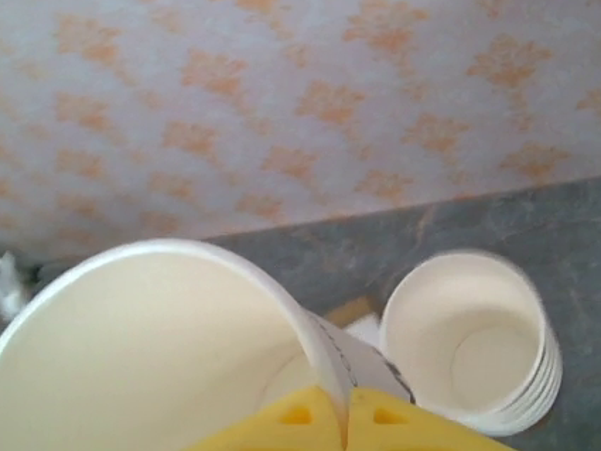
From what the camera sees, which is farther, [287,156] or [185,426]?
[287,156]

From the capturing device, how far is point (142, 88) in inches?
18.19

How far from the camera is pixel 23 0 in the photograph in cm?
39.7

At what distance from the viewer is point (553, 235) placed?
0.470 m

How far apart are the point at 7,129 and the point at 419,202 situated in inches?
15.89

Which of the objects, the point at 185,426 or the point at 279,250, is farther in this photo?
the point at 279,250

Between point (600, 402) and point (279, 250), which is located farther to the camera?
point (279, 250)

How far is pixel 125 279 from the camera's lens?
0.402ft

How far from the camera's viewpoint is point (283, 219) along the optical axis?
624 millimetres

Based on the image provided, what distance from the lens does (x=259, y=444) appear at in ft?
0.238

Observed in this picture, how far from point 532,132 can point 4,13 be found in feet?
1.356

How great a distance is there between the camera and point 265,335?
14.7 centimetres

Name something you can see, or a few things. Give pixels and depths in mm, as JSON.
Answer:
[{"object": "lifted cup", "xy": [118, 396], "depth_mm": 140}]

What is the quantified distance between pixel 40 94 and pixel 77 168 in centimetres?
11.6

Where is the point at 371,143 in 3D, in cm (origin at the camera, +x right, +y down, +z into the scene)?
(6.3, -7.3, 48.4)

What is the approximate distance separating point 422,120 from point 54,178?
40.2 cm

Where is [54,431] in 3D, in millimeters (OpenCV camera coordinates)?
(-55, 46, 131)

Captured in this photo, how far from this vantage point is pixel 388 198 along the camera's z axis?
557 millimetres
